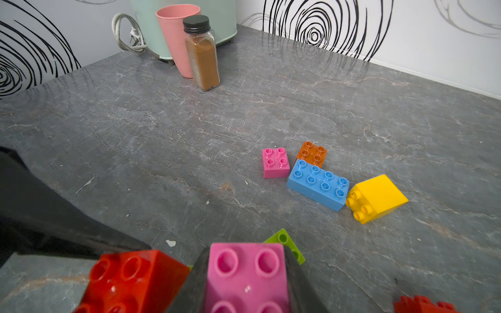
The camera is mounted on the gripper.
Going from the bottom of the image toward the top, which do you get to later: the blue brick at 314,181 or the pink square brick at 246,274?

the blue brick

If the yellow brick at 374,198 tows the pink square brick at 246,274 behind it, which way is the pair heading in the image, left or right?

right

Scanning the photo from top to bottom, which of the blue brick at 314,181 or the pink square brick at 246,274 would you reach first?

the blue brick

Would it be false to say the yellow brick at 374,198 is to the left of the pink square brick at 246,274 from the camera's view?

yes

